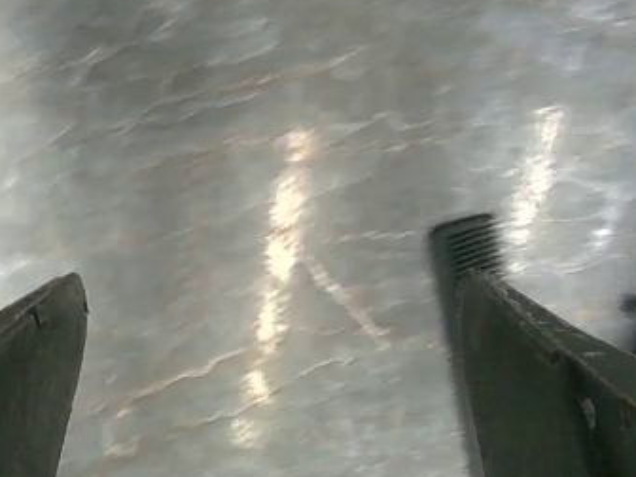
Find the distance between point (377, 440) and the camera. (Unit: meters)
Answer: 0.309 m
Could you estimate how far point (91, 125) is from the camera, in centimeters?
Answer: 23.5 cm
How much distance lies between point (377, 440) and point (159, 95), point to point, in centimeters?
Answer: 16.5 cm
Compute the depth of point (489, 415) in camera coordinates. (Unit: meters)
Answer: 0.133 m
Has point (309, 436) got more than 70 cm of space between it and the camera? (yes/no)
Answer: no
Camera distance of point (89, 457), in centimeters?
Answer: 27.3 cm
